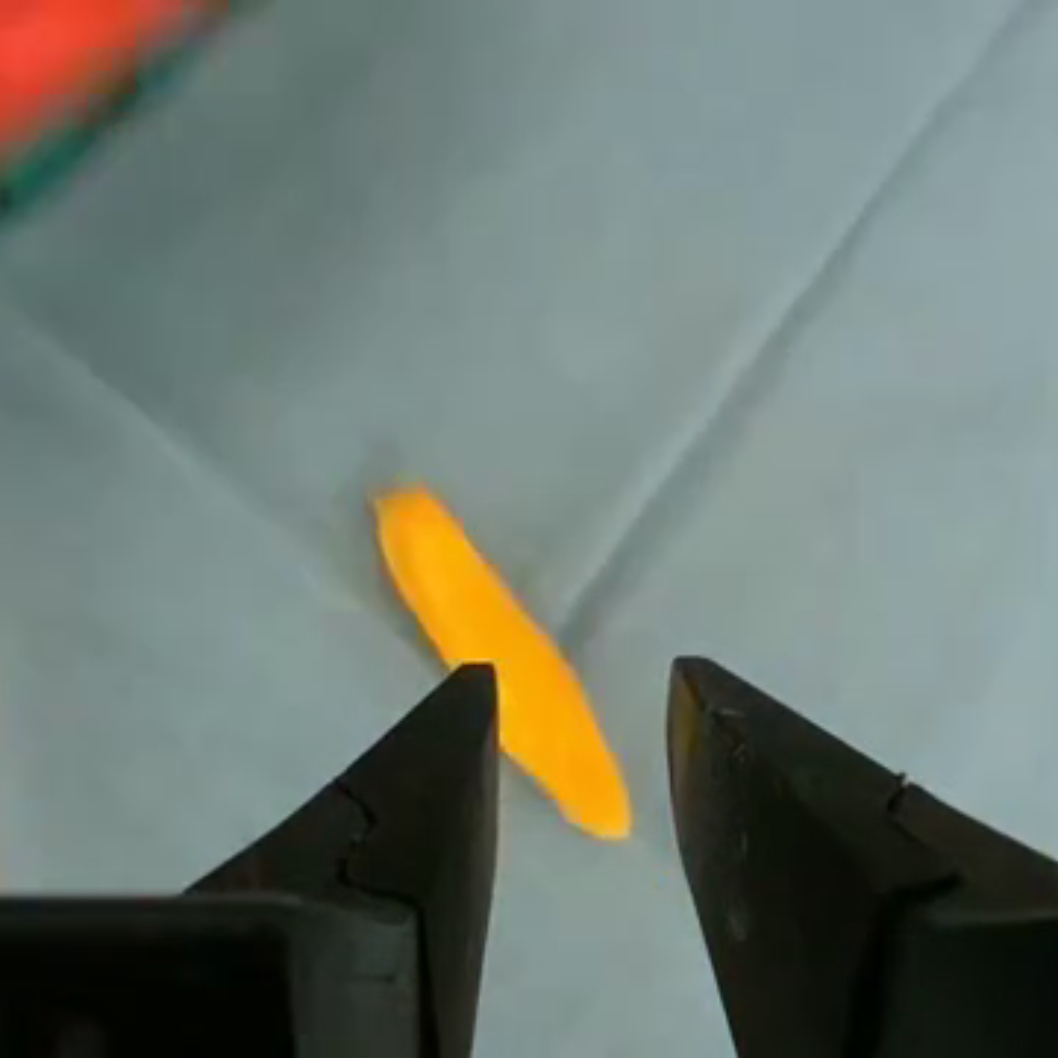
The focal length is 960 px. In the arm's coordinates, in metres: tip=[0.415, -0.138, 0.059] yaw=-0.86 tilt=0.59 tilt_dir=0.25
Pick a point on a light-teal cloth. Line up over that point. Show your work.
Light-teal cloth: at (827, 298)
Going straight down, the gripper lands at: (436, 707)
Gap right in the picture: about 0.082 m
Gap up in the picture: about 0.083 m
Picture right, in the arm's axes = (cos(yaw), sin(yaw)) = (cos(-0.86), sin(-0.86)) = (0.652, -0.758)
Picture up, in the arm's axes = (-sin(yaw), cos(yaw)) = (0.758, 0.652)
Move = gap right * picture right + gap up * picture up = 0.082 * (0.652, -0.758) + 0.083 * (0.758, 0.652) = (0.116, -0.008) m
Target = tip + move = (0.415, -0.138) + (0.116, -0.008) = (0.531, -0.146) m
Distance to move = sqrt(0.116^2 + (-0.008)^2) = 0.116 m
Lined up before moving (within 0.02 m)? 0.116 >= 0.02, so no
